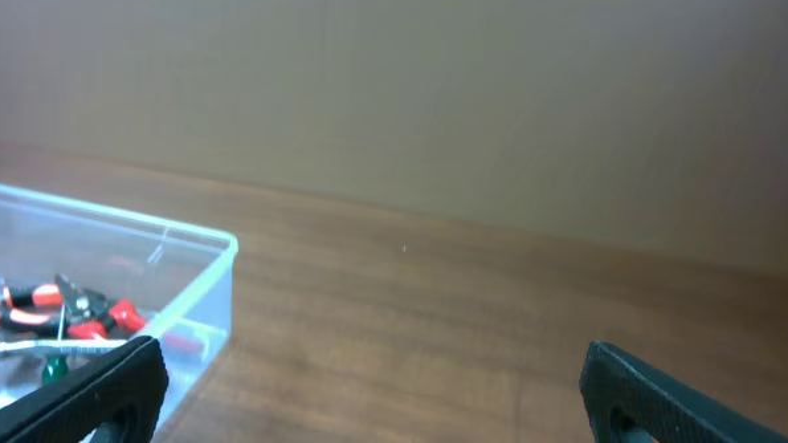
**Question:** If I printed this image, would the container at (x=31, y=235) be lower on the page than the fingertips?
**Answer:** No

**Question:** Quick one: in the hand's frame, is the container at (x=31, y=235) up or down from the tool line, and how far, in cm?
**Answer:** Down: 12.5 centimetres

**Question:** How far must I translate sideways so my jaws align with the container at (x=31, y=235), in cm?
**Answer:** Left: 32.8 centimetres

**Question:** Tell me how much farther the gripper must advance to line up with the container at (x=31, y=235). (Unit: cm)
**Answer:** ~28.1 centimetres

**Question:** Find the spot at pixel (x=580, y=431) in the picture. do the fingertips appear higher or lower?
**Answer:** Higher

